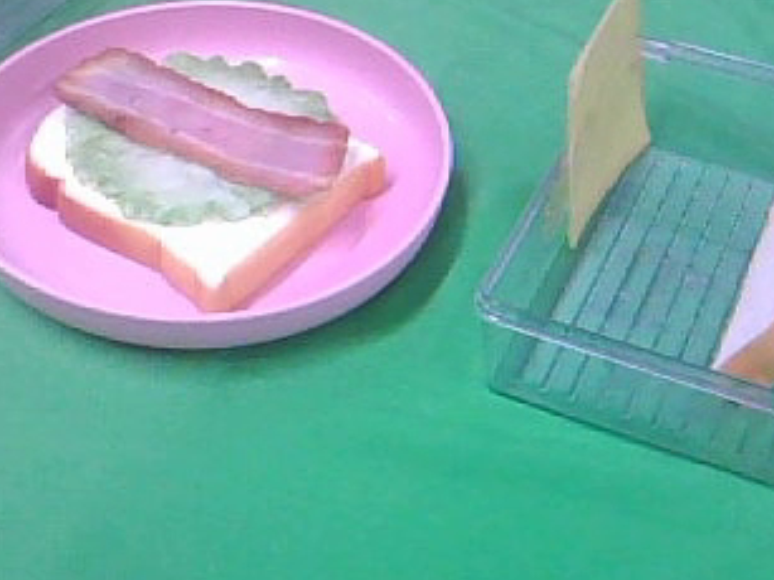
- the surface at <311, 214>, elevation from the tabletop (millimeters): 20
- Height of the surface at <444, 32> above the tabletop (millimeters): 0
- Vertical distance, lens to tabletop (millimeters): 350
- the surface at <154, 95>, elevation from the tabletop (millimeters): 38
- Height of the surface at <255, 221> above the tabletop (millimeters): 25
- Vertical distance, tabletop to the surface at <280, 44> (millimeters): 20
